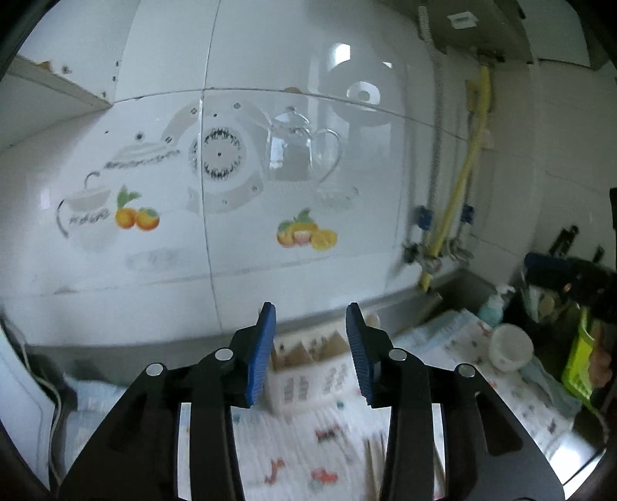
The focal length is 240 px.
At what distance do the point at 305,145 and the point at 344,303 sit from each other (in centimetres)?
28.9

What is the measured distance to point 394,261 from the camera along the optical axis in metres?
0.46

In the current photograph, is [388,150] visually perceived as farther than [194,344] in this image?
Yes

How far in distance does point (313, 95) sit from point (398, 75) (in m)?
0.18

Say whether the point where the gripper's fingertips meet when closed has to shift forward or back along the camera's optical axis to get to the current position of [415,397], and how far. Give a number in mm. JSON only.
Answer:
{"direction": "back", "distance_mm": 75}

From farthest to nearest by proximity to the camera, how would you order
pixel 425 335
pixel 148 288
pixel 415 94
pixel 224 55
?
pixel 425 335 > pixel 415 94 > pixel 148 288 > pixel 224 55

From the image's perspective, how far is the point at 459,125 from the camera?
0.41 metres

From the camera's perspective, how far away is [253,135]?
0.27 meters

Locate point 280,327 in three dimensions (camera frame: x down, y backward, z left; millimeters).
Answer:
(133, -386, 50)

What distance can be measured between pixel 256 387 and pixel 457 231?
55.2 centimetres

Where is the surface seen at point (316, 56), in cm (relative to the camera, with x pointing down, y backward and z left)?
(-27.4, -25.5, -0.8)

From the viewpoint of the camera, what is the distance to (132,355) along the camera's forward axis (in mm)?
280

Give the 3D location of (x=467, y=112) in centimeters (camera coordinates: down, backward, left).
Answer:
(-33.2, -41.1, -38.1)

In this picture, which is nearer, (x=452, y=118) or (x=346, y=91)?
(x=346, y=91)

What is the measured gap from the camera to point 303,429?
29.7cm

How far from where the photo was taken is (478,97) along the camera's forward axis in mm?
394

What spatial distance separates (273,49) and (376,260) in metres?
0.39

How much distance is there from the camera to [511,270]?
0.46 metres

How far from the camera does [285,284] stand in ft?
1.21

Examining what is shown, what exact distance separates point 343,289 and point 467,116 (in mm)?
508

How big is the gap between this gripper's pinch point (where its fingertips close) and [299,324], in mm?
286

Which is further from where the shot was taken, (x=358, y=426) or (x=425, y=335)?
(x=425, y=335)

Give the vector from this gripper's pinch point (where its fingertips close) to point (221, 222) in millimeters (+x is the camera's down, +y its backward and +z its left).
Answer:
(-69, -164, 115)

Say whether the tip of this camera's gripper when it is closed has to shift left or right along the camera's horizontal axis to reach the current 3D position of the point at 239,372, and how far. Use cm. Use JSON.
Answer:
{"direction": "left", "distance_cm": 2.4}

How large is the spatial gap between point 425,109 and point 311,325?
0.46 meters

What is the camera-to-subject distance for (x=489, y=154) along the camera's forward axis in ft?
1.46

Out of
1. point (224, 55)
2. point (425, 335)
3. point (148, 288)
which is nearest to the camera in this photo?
point (224, 55)
